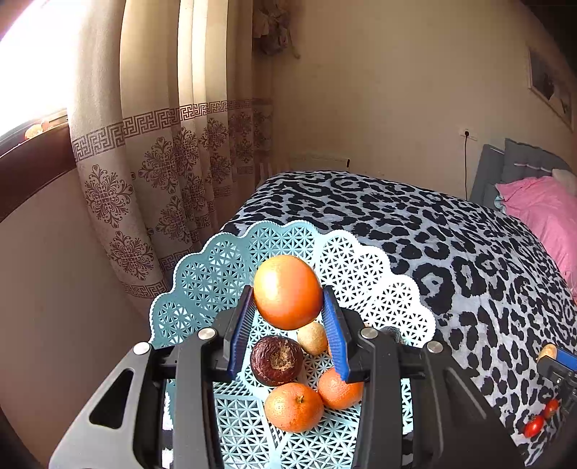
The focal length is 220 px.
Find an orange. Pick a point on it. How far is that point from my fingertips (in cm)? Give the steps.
Where the fingertips would meet: at (285, 294), depth ≈ 13.1 cm
Orange: at (287, 289), depth ≈ 10.6 cm
Ahead = object depth − fingertip depth = 10.6 − 13.1 = -2.5 cm
Right of the fingertips ≈ 0.1 cm
Down from the fingertips ≈ -0.9 cm
Distance = √(ahead² + right² + down²) = √((-2.5)² + 0.1² + (-0.9)²) = 2.7 cm
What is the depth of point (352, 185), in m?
0.426
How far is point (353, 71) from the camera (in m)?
1.133
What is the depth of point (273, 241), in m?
0.212
